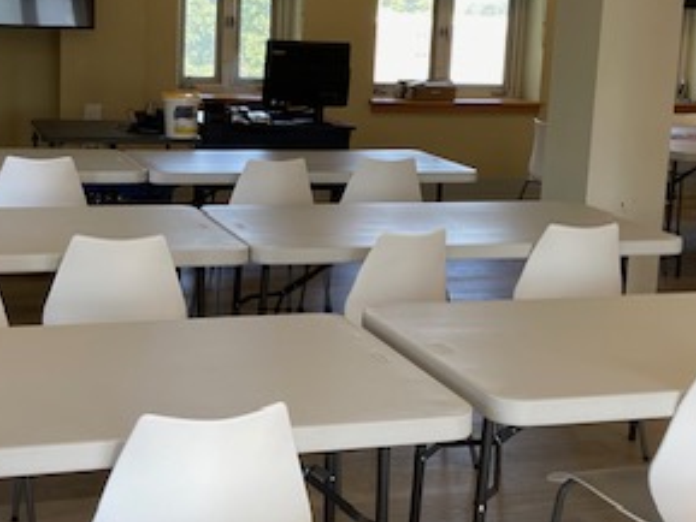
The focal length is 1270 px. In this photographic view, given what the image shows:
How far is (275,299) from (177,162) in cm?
103

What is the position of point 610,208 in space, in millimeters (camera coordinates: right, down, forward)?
(1281, -260, 6254)

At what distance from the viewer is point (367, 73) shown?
1008 cm

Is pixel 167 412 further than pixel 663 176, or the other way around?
pixel 663 176

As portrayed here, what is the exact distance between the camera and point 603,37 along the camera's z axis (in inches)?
236

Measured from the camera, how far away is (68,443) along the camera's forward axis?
7.49 feet

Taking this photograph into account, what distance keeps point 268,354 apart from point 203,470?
748 millimetres

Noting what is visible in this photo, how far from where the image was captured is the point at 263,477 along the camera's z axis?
7.29ft

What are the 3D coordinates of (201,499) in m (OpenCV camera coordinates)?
(-0.25, 0.41, 2.19)

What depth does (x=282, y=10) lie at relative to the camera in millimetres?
10094

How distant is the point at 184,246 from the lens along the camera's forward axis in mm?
4089

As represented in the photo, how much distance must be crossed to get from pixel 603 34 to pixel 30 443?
4.34 meters

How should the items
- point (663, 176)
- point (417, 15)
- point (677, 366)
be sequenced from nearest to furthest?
point (677, 366)
point (663, 176)
point (417, 15)

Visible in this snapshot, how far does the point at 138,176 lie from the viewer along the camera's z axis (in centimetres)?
571

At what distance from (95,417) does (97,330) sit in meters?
0.66

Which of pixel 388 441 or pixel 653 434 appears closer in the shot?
pixel 388 441

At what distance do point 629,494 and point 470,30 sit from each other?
321 inches

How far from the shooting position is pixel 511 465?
4565 mm

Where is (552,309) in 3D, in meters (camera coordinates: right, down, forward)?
(0.57, 0.13, 3.56)

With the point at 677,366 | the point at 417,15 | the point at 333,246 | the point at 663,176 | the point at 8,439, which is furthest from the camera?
the point at 417,15

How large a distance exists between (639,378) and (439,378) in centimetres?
45

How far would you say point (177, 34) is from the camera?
31.8ft

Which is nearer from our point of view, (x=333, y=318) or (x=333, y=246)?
(x=333, y=318)
